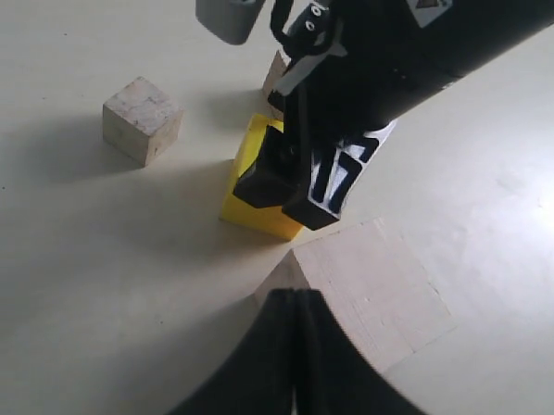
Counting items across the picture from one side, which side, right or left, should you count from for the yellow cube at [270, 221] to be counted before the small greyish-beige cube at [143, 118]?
Right

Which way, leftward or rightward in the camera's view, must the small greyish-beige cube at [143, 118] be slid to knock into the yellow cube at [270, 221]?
Rightward

